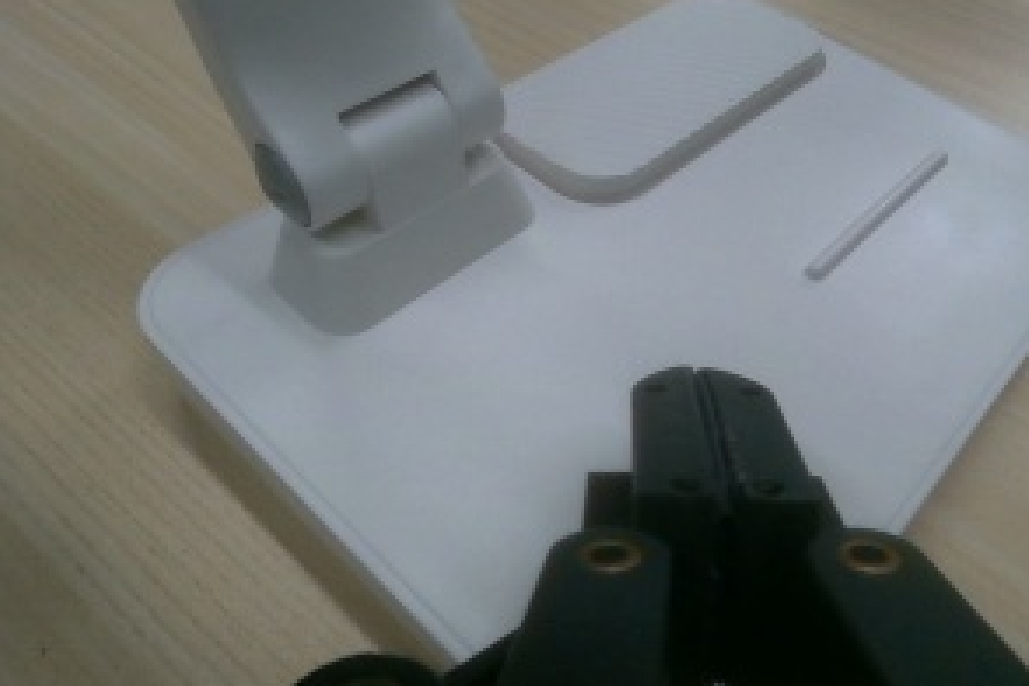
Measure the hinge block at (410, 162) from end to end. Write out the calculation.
Actual span: about 1.8 cm
Edges: (378, 98), (431, 205)
Span in the image = sqrt((431 - 378)^2 + (205 - 98)^2) = 119 px
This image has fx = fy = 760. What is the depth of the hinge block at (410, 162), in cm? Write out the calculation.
Depth = focal length * actual span / span in the image = 760 * 1.8 / 119 = 11.5 cm
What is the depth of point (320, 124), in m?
0.11
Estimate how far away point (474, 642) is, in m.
0.10
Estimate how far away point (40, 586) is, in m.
0.11
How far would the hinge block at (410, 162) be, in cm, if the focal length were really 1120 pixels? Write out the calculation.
Depth = focal length * actual span / span in the image = 1120 * 1.8 / 119 = 16.9 cm
